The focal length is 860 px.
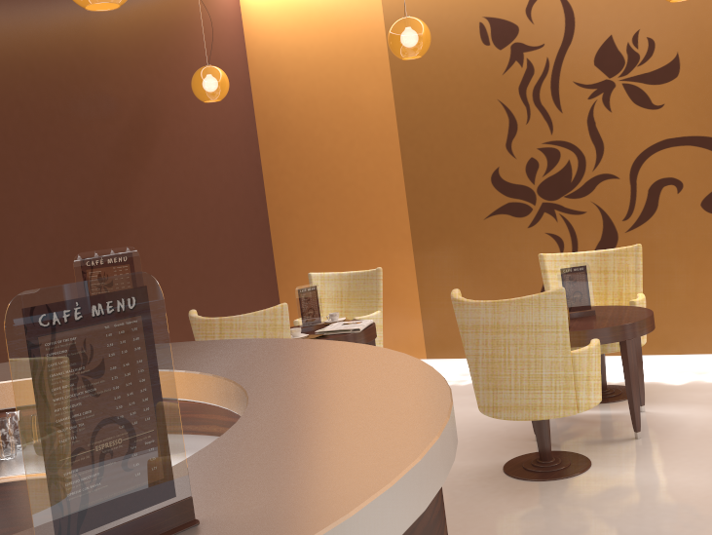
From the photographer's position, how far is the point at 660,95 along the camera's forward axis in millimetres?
6348

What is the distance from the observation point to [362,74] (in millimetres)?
7610

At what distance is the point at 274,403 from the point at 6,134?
13.7ft

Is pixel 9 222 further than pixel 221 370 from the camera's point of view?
Yes

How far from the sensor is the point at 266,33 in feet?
26.5

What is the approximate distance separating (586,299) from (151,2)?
4331 mm

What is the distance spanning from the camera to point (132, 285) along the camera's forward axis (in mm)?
1360

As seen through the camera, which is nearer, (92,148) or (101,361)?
(101,361)

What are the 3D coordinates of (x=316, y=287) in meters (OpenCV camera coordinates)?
(-0.29, 0.15, 6.31)

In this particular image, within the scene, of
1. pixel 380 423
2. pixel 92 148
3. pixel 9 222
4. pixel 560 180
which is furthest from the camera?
pixel 560 180

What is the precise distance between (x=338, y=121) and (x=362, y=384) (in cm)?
576

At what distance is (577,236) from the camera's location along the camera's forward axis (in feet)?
22.4

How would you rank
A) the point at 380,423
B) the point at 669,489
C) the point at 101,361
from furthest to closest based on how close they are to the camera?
the point at 669,489 > the point at 380,423 > the point at 101,361

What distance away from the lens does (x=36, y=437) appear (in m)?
1.25

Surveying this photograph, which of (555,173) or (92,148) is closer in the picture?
(92,148)

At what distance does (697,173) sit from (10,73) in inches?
192

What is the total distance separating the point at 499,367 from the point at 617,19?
3.35 metres

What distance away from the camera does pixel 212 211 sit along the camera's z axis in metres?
7.65

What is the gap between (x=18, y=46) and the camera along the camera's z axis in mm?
5785

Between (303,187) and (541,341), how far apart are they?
13.7ft

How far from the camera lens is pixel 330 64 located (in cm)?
777

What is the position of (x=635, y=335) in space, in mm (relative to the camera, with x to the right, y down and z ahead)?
(1610, 392, 4961)

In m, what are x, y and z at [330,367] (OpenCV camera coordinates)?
(-0.07, 0.30, 2.56)
